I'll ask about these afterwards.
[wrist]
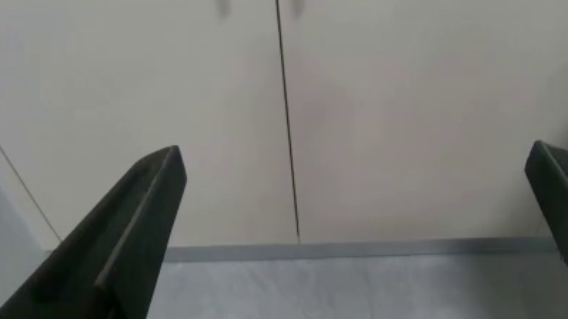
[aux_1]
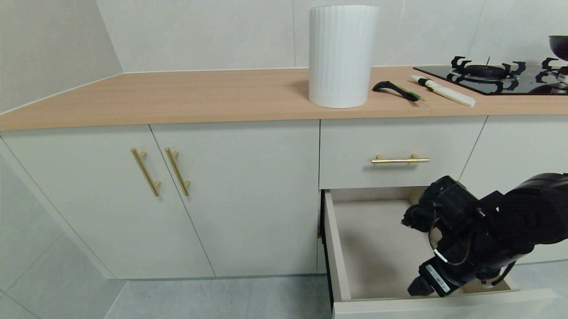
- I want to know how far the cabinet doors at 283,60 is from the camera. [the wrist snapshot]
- approx. 57 centimetres
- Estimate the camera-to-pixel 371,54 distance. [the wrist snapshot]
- approx. 56 centimetres
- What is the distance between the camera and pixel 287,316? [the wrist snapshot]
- approx. 82 centimetres
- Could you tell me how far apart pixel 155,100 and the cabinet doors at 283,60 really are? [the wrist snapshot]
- approx. 17 centimetres
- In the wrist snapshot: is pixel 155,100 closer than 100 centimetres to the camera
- yep
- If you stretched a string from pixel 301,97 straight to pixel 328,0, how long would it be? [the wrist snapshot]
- approx. 13 centimetres
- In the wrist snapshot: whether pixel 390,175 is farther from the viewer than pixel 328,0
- yep
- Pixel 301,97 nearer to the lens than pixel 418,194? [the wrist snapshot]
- yep
